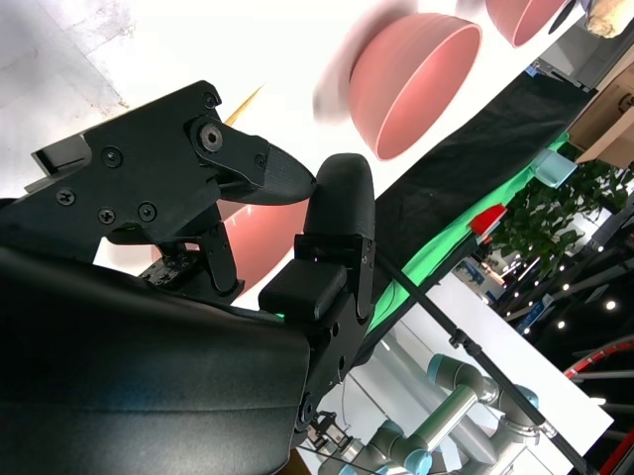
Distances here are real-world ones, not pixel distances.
distance point (328, 18) and point (499, 432)
About 136 cm, straight-line.
What depth does the camera see point (592, 385) at?
Depth: 288 cm.
Estimate the camera's range to point (499, 432).
Looks like 123 cm.
Point (518, 410) vs point (328, 18): how much deeper into the scene is the first?
Depth difference is 92 cm.
Distance of point (592, 385) relative to point (518, 410)?
They're about 230 cm apart.
